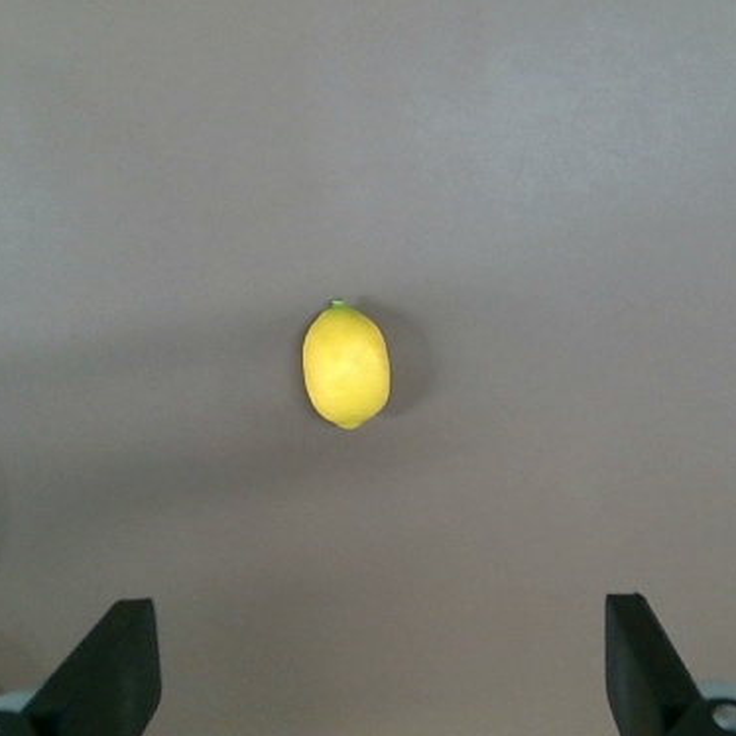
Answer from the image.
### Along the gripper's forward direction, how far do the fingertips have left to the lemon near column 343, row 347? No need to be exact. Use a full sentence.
For the fingertips to be even with the lemon near column 343, row 347, the arm must advance 37 cm.

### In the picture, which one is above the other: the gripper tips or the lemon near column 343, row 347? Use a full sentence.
The lemon near column 343, row 347 appears above the gripper tips in the picture.

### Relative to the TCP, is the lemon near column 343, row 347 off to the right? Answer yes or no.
No

